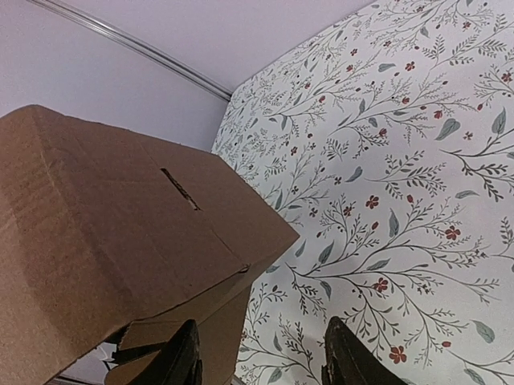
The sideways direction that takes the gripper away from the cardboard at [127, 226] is right.
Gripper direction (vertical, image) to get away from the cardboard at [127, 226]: down.
